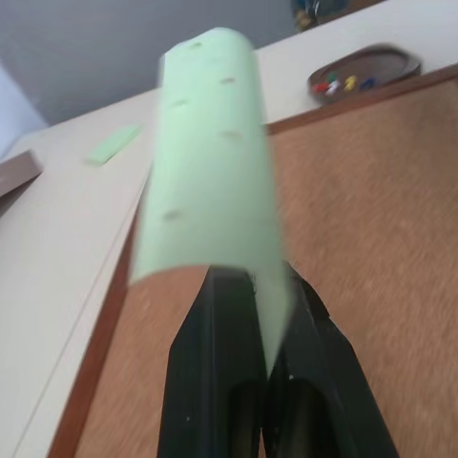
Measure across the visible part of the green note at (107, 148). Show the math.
Real size ≈ 8.5 cm
Opposite edges: (91, 162), (137, 125)
Size in the image = √((137 − 91)² + (162 − 125)²) = 59 px
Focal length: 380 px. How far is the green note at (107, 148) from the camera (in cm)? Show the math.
Distance from the camera = focal length × real size / size in the image = 380 × 8.5 / 59 = 54.7 cm
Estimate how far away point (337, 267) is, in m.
0.213
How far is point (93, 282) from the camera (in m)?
0.311
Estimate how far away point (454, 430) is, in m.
0.140
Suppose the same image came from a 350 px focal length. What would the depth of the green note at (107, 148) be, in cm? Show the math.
Distance from the camera = focal length × real size / size in the image = 350 × 8.5 / 59 = 50.4 cm
